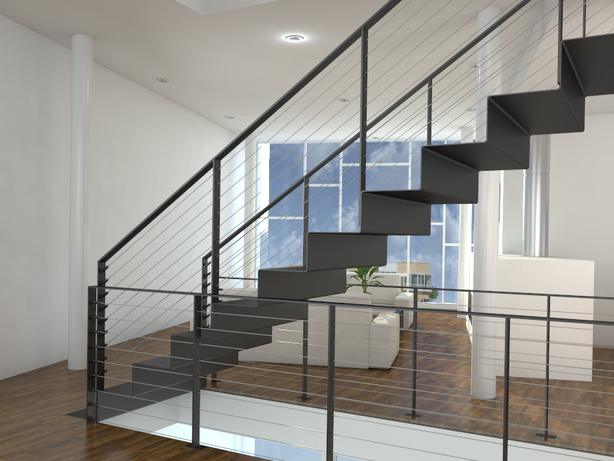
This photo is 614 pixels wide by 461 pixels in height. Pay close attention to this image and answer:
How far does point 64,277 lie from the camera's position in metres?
4.77

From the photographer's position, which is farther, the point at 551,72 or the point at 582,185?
the point at 582,185

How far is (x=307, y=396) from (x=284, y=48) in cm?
258

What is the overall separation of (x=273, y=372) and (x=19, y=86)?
266 centimetres

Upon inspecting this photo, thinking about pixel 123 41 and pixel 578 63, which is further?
pixel 123 41

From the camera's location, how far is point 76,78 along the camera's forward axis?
4.47 m

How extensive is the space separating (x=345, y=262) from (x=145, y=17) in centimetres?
230

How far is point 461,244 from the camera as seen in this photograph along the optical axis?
7.85 meters

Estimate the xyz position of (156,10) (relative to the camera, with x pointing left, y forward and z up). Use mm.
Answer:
(959, 3991, 1397)

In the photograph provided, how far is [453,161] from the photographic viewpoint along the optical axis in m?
2.79

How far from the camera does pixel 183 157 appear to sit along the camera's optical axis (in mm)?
6924

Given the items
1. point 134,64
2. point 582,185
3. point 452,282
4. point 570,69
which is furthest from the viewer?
point 452,282

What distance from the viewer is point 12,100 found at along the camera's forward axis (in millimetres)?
4204

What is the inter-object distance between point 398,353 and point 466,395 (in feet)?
4.74

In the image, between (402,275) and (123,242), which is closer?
(123,242)

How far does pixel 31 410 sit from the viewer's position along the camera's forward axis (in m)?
3.38

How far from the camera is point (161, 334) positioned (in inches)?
240

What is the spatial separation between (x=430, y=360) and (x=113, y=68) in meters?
3.62

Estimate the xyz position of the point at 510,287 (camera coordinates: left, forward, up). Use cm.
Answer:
(-146, 448, -41)

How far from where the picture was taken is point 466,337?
6.25 metres

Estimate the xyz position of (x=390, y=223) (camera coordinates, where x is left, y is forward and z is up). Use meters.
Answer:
(-0.37, 2.80, 0.03)

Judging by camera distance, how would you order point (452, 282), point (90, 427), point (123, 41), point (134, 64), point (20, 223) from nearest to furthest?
point (90, 427) < point (20, 223) < point (123, 41) < point (134, 64) < point (452, 282)

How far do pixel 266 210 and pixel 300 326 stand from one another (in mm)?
1297
